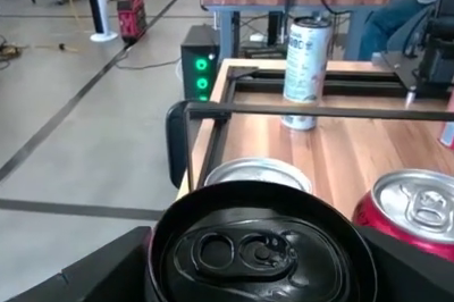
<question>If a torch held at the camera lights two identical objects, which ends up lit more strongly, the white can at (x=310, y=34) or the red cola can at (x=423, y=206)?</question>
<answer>the red cola can</answer>
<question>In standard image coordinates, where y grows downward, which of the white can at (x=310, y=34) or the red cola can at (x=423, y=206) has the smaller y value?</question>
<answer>the white can</answer>
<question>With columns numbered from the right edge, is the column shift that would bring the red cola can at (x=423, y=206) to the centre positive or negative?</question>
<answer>positive</answer>
